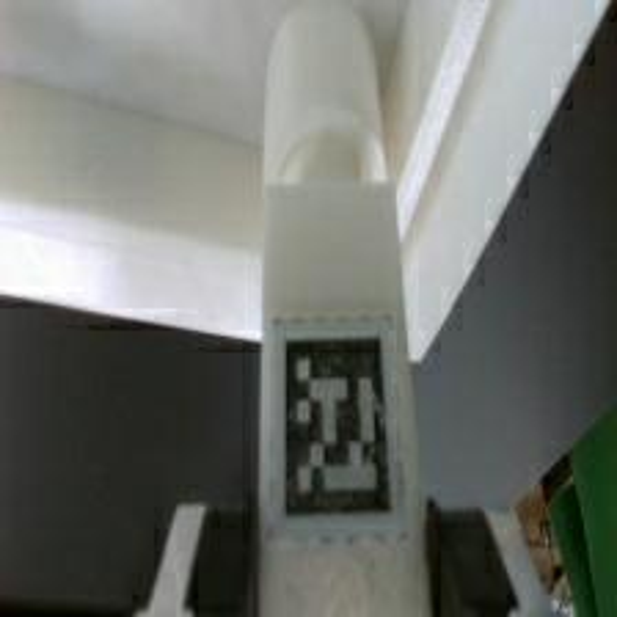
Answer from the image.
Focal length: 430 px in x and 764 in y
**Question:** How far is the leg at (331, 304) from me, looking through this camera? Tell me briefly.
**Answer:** 3.3 inches or so.

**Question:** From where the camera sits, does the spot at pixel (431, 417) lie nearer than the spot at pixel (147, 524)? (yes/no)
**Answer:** Yes.

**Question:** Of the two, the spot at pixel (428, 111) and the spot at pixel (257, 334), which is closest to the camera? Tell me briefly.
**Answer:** Closer: the spot at pixel (428, 111)

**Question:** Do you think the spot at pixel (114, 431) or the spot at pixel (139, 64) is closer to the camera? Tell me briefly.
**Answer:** The spot at pixel (139, 64) is the nearer one.

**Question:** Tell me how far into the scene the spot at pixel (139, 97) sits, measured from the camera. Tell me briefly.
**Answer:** It's roughly 5.2 inches from the lens.

